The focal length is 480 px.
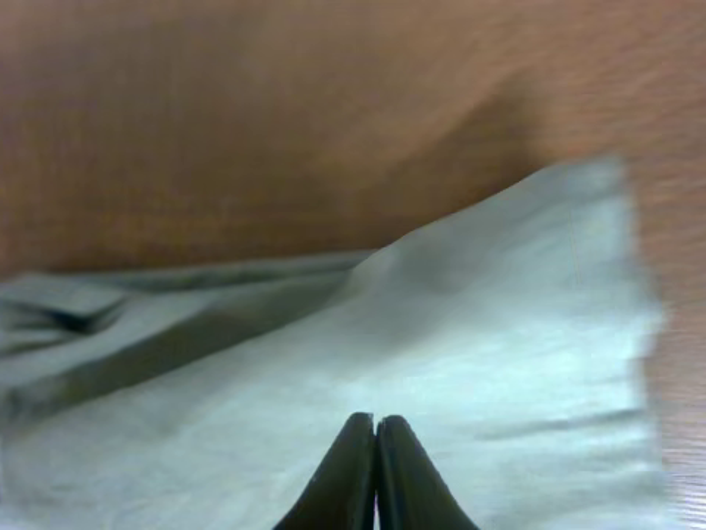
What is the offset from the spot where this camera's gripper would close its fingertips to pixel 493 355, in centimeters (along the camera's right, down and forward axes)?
(4.8, -0.1, 8.1)

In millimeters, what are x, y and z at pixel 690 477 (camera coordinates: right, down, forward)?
(116, 73, 157)

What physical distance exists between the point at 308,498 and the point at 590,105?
166mm

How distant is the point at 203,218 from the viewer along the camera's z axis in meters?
0.22

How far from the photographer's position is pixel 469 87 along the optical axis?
0.18m

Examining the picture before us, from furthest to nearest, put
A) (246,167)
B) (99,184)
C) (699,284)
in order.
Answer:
1. (99,184)
2. (246,167)
3. (699,284)

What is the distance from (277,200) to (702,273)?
16.4cm

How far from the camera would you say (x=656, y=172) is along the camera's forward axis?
161 millimetres

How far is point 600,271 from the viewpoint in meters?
0.17

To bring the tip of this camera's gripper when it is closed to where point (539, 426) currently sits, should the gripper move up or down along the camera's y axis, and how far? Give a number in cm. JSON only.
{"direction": "down", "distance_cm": 2.5}

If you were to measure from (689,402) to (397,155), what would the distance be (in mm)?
138

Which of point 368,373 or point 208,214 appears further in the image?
point 208,214

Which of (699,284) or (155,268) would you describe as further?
(155,268)

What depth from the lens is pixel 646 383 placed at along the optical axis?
0.531 ft

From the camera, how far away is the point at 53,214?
0.25m

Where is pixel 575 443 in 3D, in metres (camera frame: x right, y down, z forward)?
(0.081, 0.065, 0.169)

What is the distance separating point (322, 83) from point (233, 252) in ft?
0.27

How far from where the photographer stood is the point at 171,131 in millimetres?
228

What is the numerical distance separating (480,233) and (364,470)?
4.86 inches

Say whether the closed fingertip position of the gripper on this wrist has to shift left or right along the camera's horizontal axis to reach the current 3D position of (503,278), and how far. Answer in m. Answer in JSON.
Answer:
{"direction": "right", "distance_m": 0.051}

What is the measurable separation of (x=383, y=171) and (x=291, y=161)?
0.136ft

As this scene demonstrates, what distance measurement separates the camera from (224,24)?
0.22 m

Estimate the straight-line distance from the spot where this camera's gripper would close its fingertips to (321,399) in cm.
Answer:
11.0

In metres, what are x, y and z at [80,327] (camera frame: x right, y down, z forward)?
(-0.137, 0.031, 0.245)

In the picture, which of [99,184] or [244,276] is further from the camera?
[99,184]

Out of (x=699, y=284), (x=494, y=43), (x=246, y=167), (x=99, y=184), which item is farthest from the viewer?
(x=99, y=184)

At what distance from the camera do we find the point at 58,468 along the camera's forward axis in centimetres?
24.8
